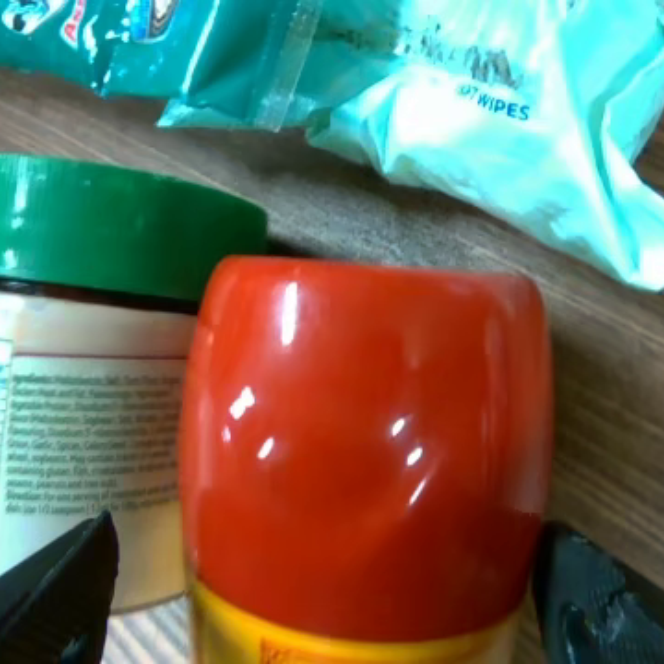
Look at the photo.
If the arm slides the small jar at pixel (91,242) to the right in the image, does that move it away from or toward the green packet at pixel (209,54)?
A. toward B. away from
A. toward
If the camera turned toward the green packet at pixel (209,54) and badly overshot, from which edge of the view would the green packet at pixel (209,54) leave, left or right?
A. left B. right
B. right
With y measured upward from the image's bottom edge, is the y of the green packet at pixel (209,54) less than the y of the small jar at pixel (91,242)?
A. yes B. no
B. no
